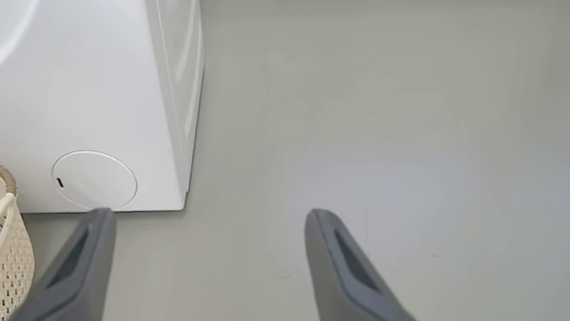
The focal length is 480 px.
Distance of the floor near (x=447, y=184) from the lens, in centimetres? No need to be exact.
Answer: Close to 69 cm.
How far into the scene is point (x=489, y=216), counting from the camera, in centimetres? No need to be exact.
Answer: Its depth is about 65 cm.
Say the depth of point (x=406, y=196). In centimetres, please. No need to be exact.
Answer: I'd say 68 cm.
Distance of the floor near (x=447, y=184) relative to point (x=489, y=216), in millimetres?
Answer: About 64 mm apart.
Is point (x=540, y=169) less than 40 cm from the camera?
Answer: no
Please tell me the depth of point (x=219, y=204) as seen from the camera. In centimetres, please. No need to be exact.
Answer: About 66 cm from the camera.
